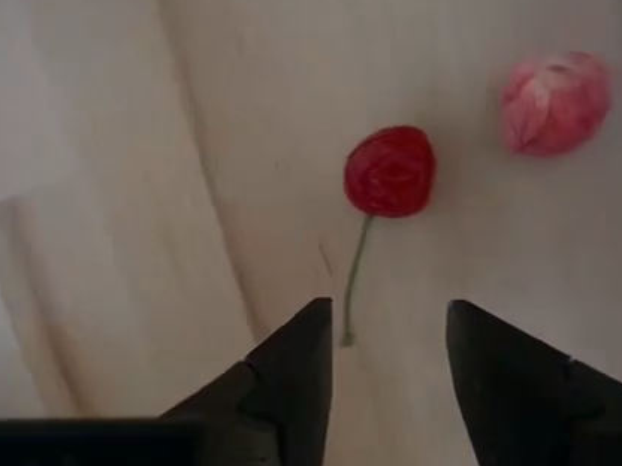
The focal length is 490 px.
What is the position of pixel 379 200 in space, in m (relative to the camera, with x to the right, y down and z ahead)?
(0.019, -0.009, 0.131)

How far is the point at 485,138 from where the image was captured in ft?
0.443

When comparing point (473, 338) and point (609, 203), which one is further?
point (609, 203)

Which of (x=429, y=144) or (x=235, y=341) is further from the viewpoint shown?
(x=235, y=341)

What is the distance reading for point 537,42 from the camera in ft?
0.419

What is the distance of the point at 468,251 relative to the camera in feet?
0.463

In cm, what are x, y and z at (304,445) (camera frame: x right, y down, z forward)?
(-0.1, 3.2, 7.3)

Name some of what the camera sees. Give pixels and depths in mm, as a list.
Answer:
- thin green stem (350,278): 151 mm
- red cherry (389,172): 128 mm

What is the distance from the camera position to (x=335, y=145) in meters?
0.146

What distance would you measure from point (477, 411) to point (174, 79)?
129 mm

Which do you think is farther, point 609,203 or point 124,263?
point 124,263

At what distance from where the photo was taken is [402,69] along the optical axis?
0.138 m

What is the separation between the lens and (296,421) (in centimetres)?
6.6

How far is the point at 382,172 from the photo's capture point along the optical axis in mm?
129

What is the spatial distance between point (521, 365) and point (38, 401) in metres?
0.186

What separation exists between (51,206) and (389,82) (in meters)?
0.123

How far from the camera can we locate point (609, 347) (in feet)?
0.443

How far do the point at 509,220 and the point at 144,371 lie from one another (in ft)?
0.439
